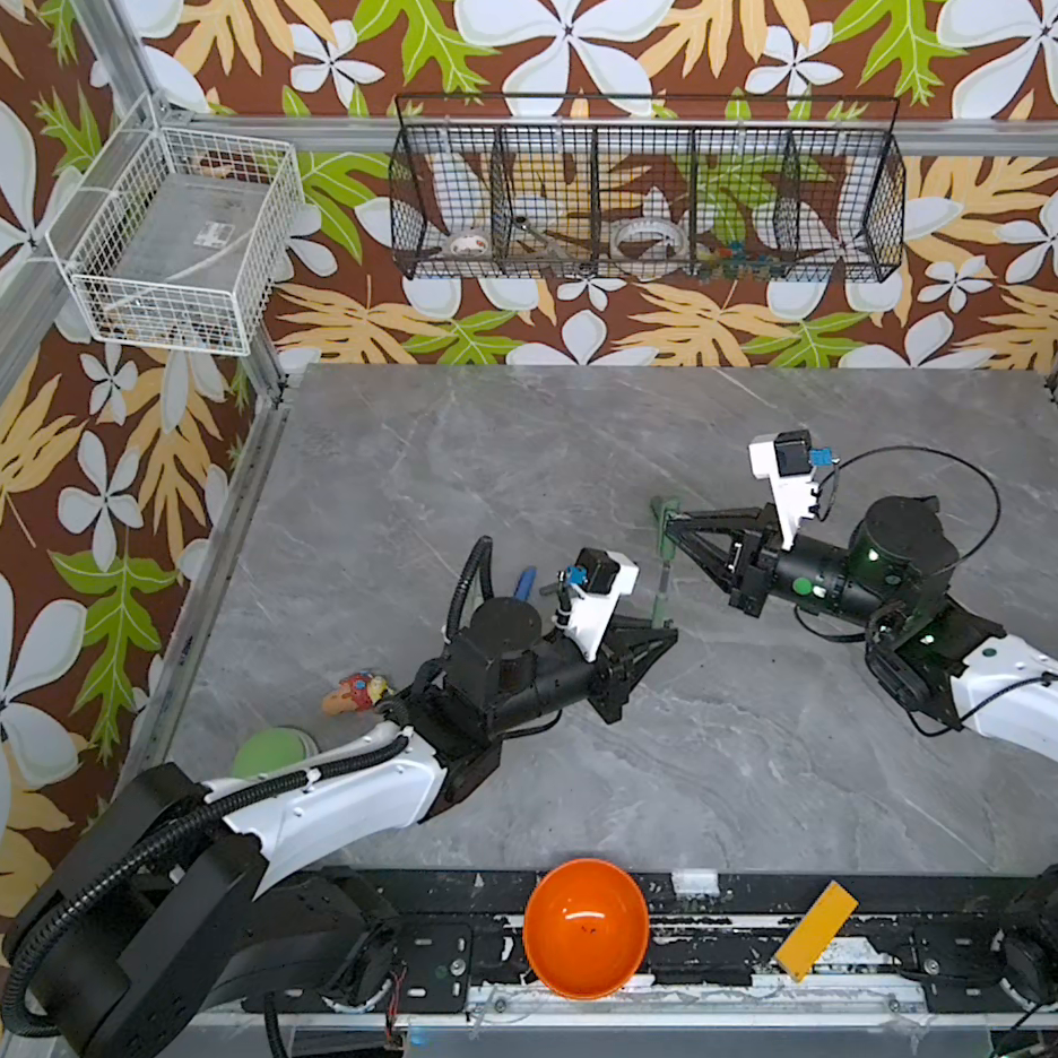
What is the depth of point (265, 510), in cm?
109.1
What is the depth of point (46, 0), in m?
0.797
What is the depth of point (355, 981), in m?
0.659
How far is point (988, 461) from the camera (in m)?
1.148
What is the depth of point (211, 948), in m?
0.436
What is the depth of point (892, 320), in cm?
119.0
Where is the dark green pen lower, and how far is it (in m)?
(653, 622), 0.774 m
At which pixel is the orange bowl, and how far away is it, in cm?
(586, 922), 77.0 cm
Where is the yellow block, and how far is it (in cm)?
(812, 941), 76.8 cm
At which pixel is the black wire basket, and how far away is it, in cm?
(540, 189), 101.4 cm
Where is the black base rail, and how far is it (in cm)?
(468, 943), 76.6 cm
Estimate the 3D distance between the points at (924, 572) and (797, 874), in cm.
40.9
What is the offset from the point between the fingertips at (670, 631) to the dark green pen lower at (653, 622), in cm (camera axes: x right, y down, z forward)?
-1.7, -1.3, -2.3
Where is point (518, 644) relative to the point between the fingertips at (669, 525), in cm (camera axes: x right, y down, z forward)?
-12.1, 8.5, -9.3
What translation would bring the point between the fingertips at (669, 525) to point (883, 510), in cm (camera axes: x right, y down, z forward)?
15.4, -1.9, -10.9
